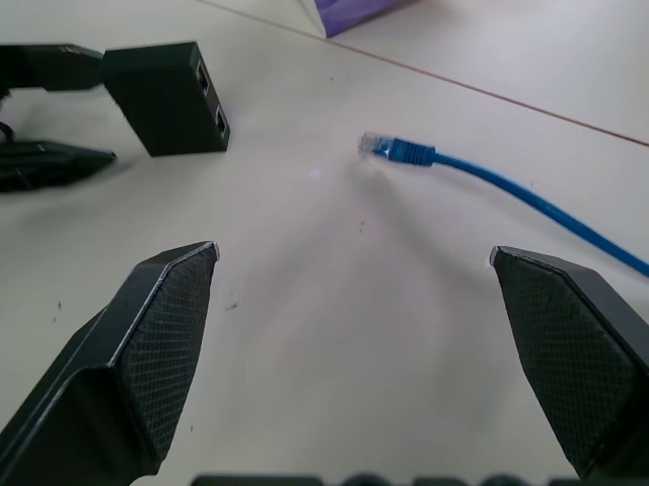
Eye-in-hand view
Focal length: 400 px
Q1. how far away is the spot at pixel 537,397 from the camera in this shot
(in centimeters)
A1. Its depth is about 8.0 cm.

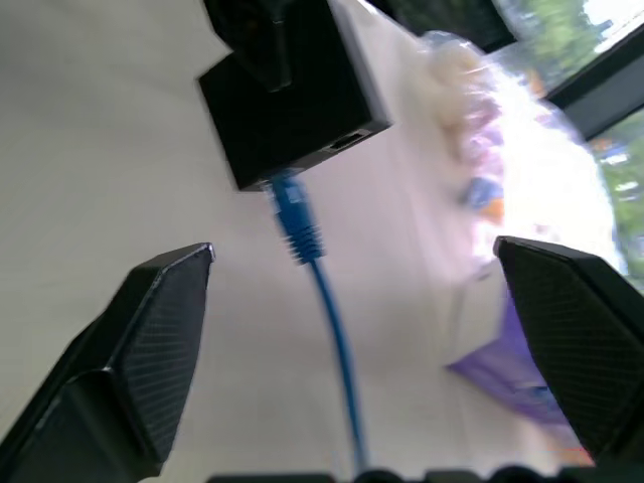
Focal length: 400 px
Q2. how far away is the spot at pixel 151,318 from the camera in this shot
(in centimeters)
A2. Its depth is about 6.8 cm.

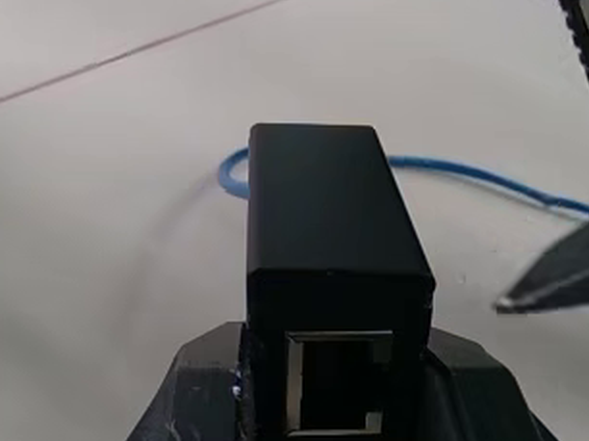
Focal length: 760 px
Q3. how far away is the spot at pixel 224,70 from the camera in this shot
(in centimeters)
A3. Its depth is about 37.7 cm.

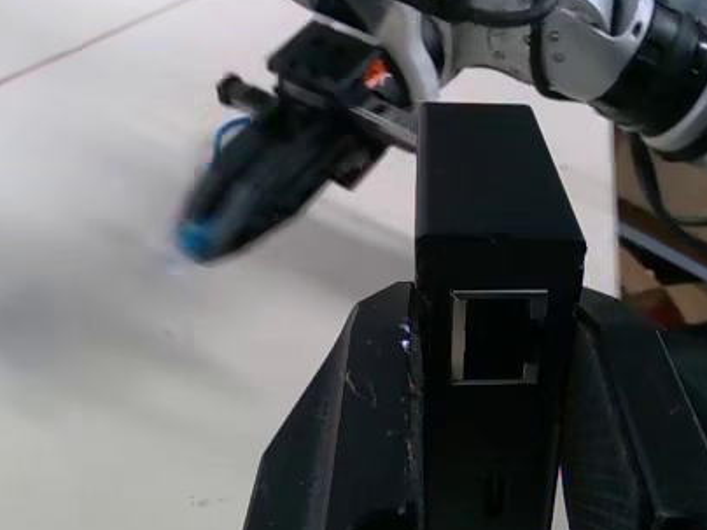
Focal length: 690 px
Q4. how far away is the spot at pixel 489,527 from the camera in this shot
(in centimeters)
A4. Its depth is about 9.6 cm.

